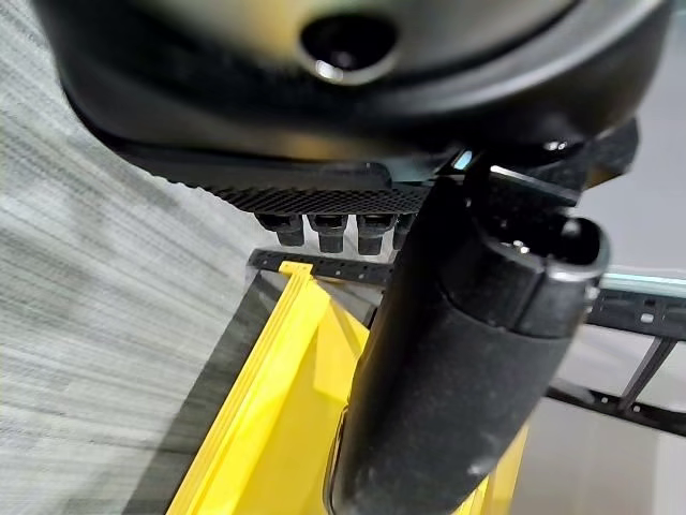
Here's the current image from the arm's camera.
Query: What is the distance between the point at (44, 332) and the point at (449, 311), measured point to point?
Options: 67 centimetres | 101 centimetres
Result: 67 centimetres
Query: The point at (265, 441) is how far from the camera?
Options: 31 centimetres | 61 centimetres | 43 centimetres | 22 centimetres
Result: 61 centimetres
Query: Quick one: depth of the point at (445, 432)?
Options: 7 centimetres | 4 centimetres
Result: 7 centimetres
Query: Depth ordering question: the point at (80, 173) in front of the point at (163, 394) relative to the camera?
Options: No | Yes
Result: Yes
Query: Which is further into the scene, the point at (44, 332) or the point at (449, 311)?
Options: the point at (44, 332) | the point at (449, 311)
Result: the point at (44, 332)
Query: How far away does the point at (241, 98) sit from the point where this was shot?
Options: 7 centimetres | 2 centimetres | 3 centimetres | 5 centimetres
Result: 5 centimetres
